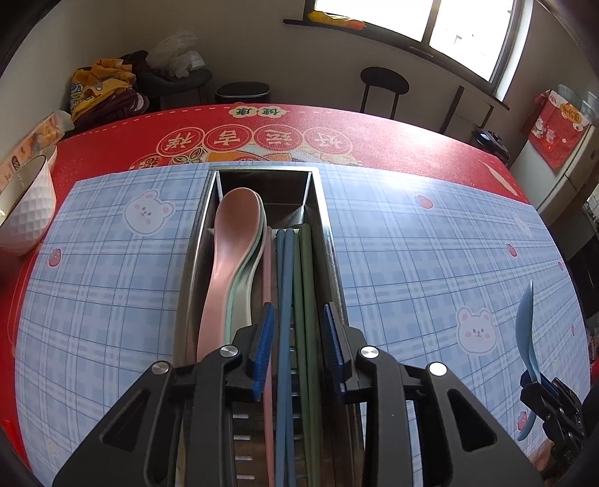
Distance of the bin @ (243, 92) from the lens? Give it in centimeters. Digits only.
76

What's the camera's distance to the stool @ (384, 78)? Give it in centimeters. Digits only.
81

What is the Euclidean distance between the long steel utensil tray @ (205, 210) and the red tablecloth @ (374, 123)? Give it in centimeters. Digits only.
38

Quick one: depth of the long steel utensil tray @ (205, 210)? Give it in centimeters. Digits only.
16

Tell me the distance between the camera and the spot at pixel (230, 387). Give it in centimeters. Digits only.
6

